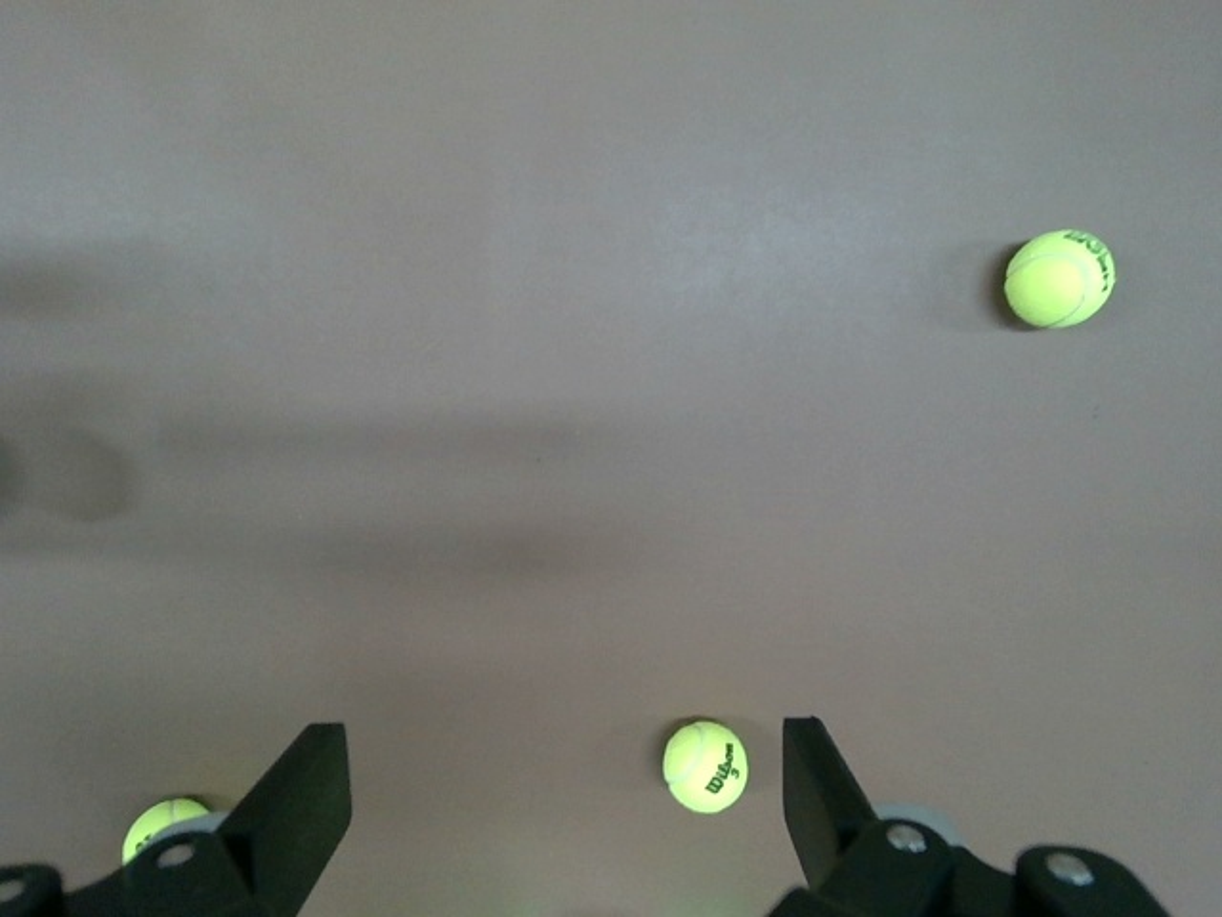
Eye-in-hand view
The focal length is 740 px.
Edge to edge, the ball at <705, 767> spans seven centimetres.
